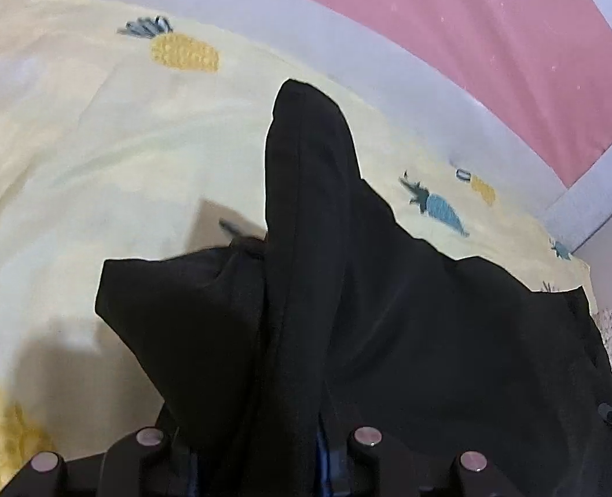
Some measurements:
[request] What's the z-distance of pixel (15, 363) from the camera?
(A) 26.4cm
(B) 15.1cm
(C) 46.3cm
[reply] (B)
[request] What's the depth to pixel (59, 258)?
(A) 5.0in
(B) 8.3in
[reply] (B)
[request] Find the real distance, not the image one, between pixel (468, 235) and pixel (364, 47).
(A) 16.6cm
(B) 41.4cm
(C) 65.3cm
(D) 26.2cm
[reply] (B)
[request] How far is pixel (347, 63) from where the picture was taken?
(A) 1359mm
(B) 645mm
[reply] (B)
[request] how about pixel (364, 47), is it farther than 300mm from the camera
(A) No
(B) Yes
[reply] (B)
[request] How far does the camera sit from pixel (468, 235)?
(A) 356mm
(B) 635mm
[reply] (B)
